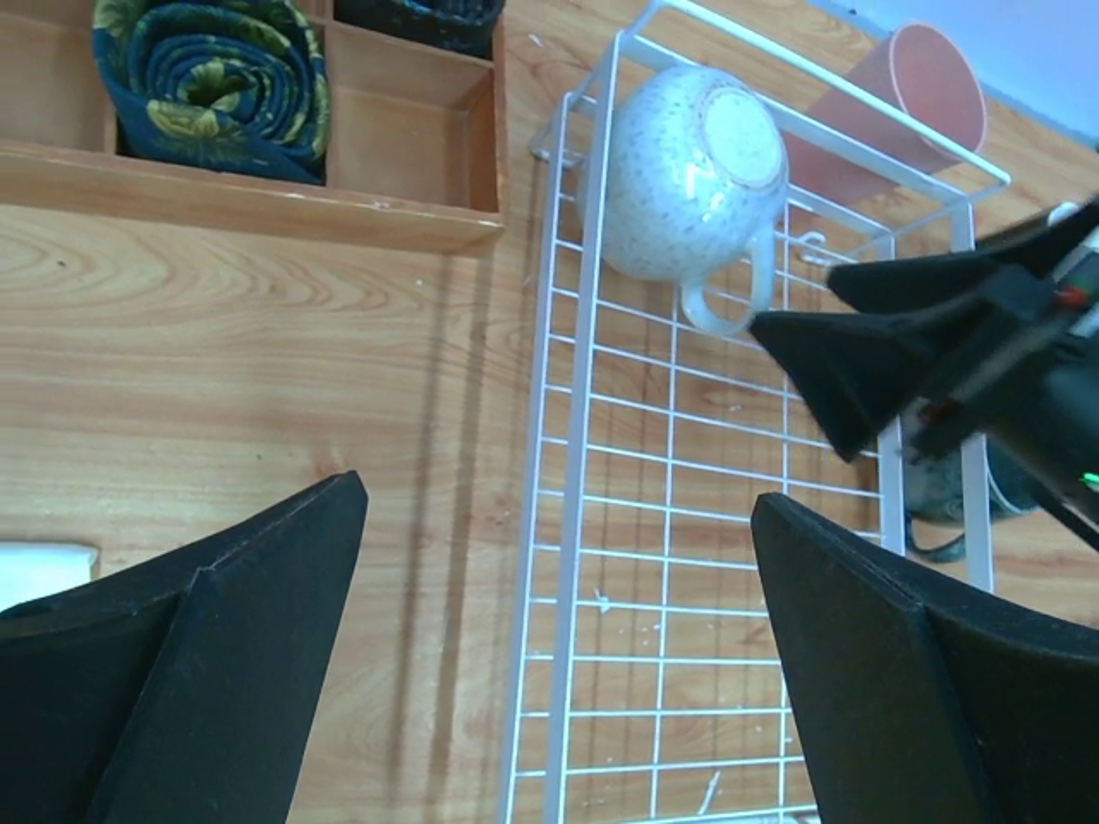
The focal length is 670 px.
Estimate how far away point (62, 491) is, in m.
0.280
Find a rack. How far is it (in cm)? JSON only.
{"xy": [649, 708], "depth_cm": 38.9}
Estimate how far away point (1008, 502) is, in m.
0.429
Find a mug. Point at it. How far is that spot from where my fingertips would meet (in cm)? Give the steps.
Where the fingertips would meet: pixel (556, 501), depth: about 14.9 cm
Mug: pixel (696, 158), depth: about 29.2 cm
Ahead = object depth - fingertip depth = 29.2 - 14.9 = 14.3 cm
Right of the fingertips: about 6.0 cm
Down from the fingertips: about -13.2 cm
Straight-line distance = sqrt(ahead^2 + right^2 + down^2) = sqrt(14.3^2 + 6.0^2 + (-13.2)^2) = 20.4 cm
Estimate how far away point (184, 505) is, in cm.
29.9
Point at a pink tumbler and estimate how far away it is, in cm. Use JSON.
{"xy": [917, 69], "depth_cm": 41.5}
